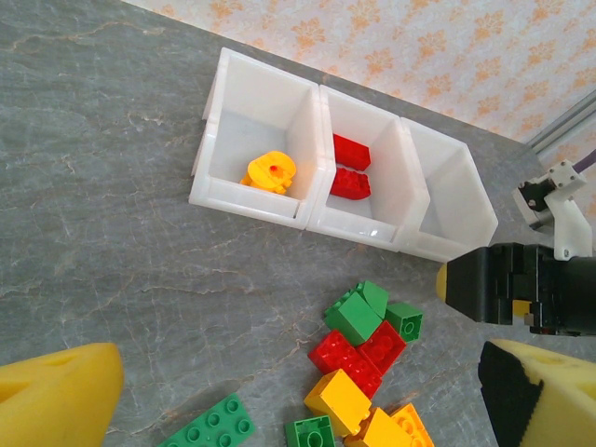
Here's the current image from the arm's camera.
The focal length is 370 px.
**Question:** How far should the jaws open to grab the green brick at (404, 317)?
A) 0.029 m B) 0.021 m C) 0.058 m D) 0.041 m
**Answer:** D) 0.041 m

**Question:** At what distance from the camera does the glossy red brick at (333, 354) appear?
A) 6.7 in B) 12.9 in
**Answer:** B) 12.9 in

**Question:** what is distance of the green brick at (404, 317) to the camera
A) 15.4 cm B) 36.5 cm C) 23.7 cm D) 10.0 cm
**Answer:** B) 36.5 cm

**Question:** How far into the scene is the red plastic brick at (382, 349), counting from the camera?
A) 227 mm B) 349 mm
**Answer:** B) 349 mm

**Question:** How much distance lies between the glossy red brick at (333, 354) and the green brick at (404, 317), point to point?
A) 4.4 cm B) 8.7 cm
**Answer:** B) 8.7 cm

